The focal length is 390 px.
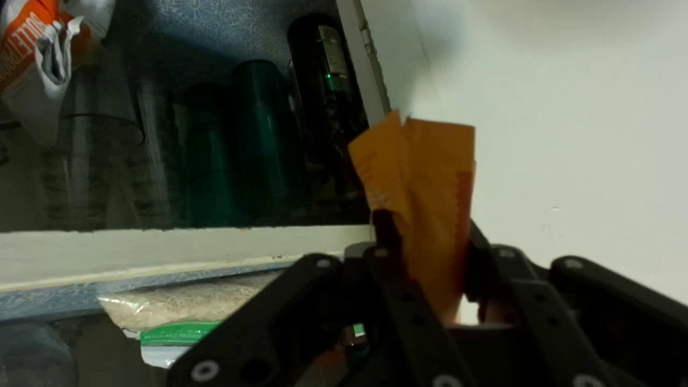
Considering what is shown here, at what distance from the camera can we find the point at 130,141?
1.340 feet

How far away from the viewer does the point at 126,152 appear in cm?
45.0

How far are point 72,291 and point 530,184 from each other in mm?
303

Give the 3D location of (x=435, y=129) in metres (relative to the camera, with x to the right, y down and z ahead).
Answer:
(0.033, -0.024, 0.147)

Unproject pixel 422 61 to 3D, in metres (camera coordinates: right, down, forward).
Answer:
(0.068, -0.119, 0.349)

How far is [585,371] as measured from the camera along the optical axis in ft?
0.236

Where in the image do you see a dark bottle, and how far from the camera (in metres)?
(327, 70), 0.451 metres

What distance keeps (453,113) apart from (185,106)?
0.397m

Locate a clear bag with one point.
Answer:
[183,306]

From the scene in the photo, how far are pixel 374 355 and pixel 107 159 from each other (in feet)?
1.459

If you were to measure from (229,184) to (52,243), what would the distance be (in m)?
0.358

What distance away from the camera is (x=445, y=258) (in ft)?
0.475

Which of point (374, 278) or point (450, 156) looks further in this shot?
point (450, 156)

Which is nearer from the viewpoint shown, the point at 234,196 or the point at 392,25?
the point at 392,25

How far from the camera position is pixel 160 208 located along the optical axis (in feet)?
1.541

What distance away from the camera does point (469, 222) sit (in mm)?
147

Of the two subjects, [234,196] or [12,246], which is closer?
[12,246]

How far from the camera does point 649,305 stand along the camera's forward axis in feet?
0.332

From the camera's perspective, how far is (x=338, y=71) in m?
0.453
